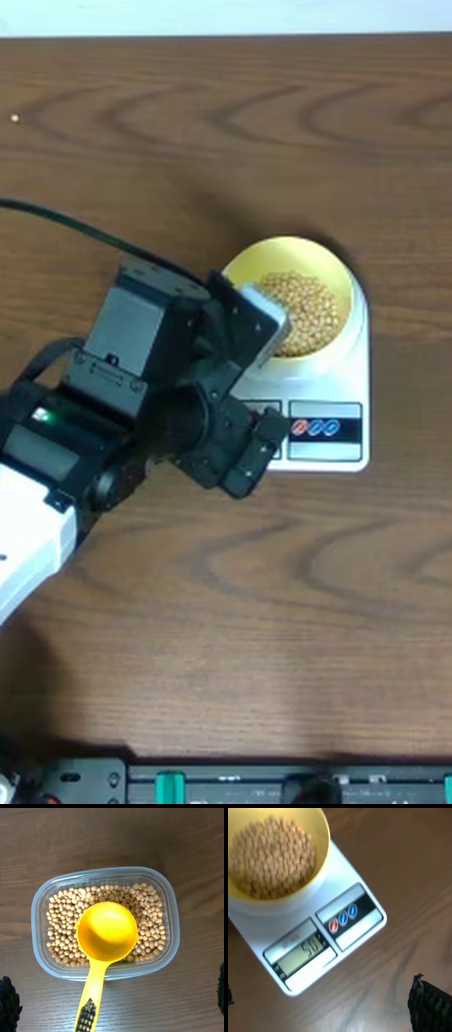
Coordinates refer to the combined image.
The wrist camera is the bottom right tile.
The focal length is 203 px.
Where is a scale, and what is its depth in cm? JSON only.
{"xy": [245, 930], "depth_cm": 22.3}
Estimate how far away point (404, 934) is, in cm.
26.2
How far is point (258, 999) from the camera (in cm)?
23.3
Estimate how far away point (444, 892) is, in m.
0.28
